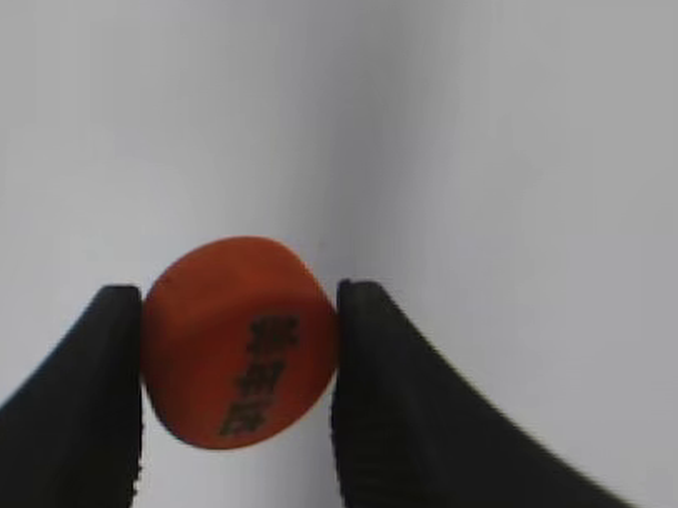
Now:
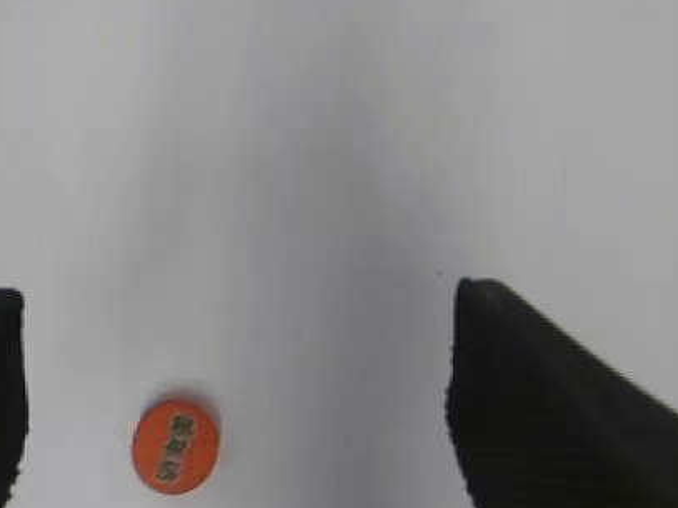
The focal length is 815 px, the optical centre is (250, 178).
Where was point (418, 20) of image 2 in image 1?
[438, 2]
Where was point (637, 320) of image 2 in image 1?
[571, 254]
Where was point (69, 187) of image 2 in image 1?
[146, 121]
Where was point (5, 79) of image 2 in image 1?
[98, 27]
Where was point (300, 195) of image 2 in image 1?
[328, 141]
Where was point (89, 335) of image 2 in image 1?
[158, 237]
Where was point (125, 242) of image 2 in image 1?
[189, 168]
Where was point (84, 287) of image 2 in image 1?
[155, 200]
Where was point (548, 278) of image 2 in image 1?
[510, 219]
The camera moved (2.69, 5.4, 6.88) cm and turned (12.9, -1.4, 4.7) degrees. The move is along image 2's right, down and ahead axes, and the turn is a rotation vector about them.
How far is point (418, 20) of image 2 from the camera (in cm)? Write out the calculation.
In image 1: (438, 2)
Lens distortion: small
Corrected for the turn = (438, 2) rotated by (-12.9, 1.4, -4.7) degrees = (447, 172)
Disparity in y = 172 - 20 = 152 px
Pixels from centre = 172 - 178 = -6 px
Depth = (focal length * move down - pixels from centre * move ahead) / disparity = (815 * 5.4 - (-6) * 6.88) / 152 = (4401 - (-41.28)) / 152 = 4442.28 / 152 = 29.2 cm
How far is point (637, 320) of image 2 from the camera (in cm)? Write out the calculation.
In image 1: (571, 254)
Lens distortion: small
Corrected for the turn = (571, 254) rotated by (-12.9, 1.4, -4.7) degrees = (622, 418)
Disparity in y = 418 - 320 = 98 px
Pixels from centre = 418 - 178 = 240 px
Depth = (focal length * move down - pixels from centre * move ahead) / disparity = (815 * 5.4 - 240 * 6.88) / 98 = (4401 - 1651.2) / 98 = 2749.8 / 98 = 28.1 cm
